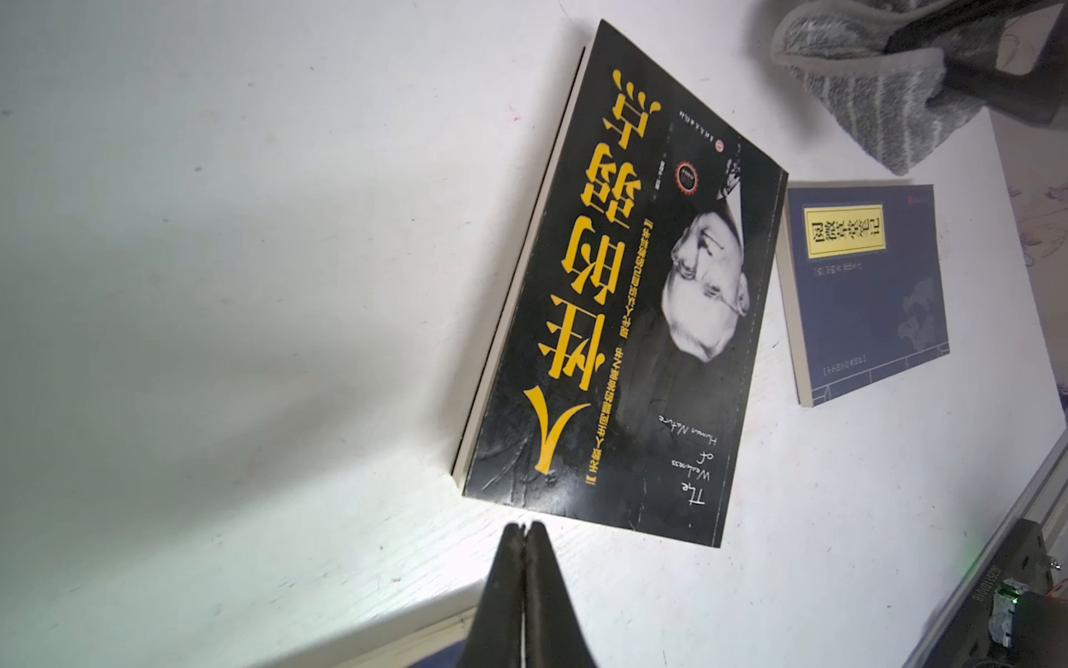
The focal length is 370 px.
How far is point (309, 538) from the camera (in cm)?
13.6
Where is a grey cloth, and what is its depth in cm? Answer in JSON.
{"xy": [884, 96], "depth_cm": 19.2}
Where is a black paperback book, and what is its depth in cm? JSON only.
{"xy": [602, 435], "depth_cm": 16.6}
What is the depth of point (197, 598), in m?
0.124
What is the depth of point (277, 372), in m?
0.135
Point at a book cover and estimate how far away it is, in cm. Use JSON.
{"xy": [858, 260], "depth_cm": 26.1}
